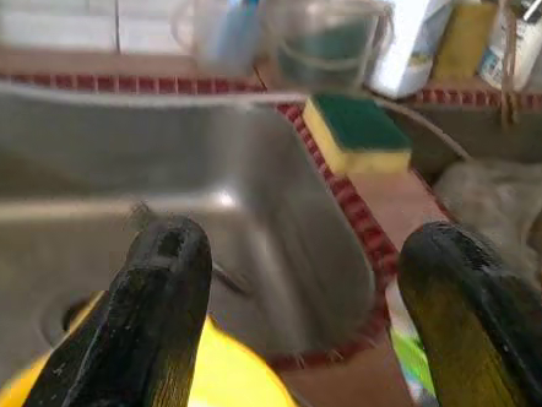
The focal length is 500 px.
Query: How far apart, point to point, are the surface at (53, 369) and the surface at (347, 162)? Use centimetres. Answer in JSON.
Result: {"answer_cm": 36.1}
Query: How far is the surface at (223, 261) away from the surface at (72, 261)? Use centimetres. Answer in JSON.
Result: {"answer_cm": 15.0}
Query: How far does the camera sit from the surface at (107, 70)? Use centimetres. Answer in JSON.
Result: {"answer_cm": 49.1}
Query: Would you say the surface at (223, 261) is behind the surface at (53, 369), depth-wise, from the camera's view? Answer in JSON.
Result: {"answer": true}
